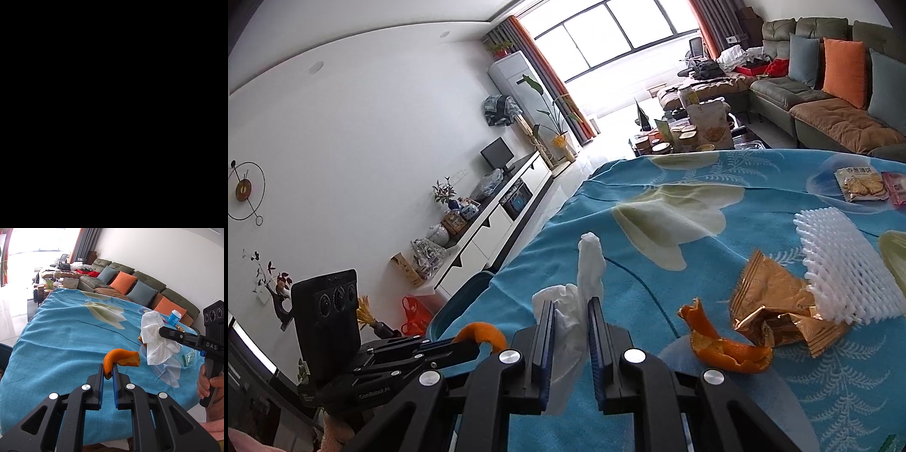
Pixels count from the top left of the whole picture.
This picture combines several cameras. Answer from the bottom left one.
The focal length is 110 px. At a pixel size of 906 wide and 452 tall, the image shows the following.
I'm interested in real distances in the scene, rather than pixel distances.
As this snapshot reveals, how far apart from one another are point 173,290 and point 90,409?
1978 millimetres

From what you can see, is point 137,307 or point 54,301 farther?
point 137,307

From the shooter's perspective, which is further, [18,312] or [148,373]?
[18,312]

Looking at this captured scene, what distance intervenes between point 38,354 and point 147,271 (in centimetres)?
226.1

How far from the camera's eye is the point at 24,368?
0.383ft

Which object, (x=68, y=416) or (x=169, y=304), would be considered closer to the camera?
(x=68, y=416)

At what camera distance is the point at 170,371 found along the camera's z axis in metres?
0.226

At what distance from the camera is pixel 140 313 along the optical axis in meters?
0.425

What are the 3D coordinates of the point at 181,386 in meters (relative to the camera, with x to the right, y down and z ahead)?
(0.173, 0.115, 0.202)

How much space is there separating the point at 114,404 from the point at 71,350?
0.111 metres

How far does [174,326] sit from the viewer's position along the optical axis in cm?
50.4

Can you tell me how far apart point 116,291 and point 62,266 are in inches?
68.23

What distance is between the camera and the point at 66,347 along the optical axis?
0.173 metres

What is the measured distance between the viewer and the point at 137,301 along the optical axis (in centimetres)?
158.7

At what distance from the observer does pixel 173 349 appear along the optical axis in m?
0.194

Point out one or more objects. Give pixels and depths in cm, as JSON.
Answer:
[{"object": "curled orange peel strip", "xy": [120, 359], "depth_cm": 13.7}, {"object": "blue flower-print tablecloth", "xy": [65, 348], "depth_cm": 17.1}]

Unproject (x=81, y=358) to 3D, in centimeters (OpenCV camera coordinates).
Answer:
(-5.0, 3.0, 17.0)

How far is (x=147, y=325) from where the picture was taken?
8.13 inches
